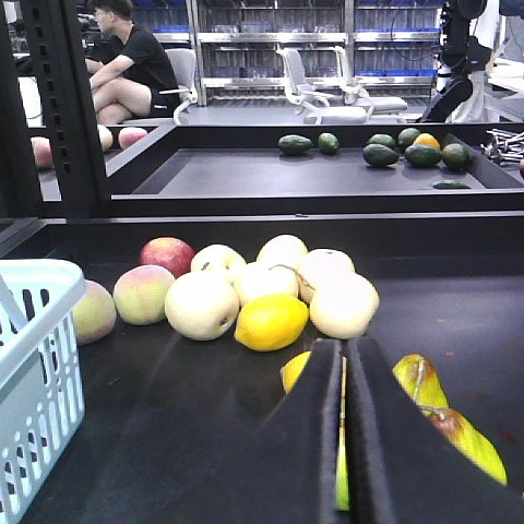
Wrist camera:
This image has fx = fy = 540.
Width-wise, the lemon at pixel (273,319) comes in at 7.3 centimetres.
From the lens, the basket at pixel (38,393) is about 42.8 centimetres away.
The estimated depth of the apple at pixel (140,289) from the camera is 67.4 centimetres.
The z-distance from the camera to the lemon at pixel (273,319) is 61.7 centimetres.
